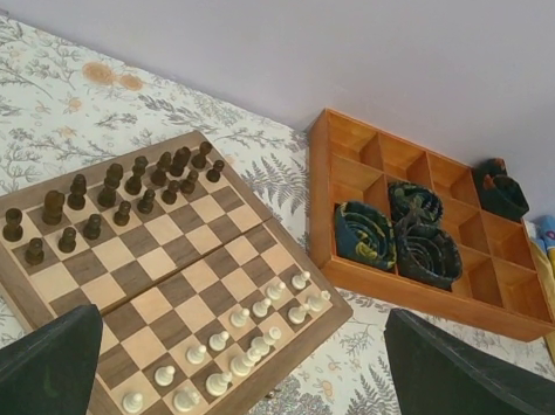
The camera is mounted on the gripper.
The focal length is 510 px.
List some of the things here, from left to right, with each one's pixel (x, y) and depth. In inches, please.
dark brown chess piece: [13, 232]; 17.2 in
dark brown chess piece: [34, 254]; 16.9 in
dark brown chess piece: [53, 203]; 17.6 in
dark brown chess piece: [67, 242]; 17.8 in
dark brown chess piece: [75, 200]; 18.8 in
white chess piece: [132, 402]; 16.0 in
white chess piece: [217, 385]; 17.5 in
wooden compartment box: [500, 290]; 25.8 in

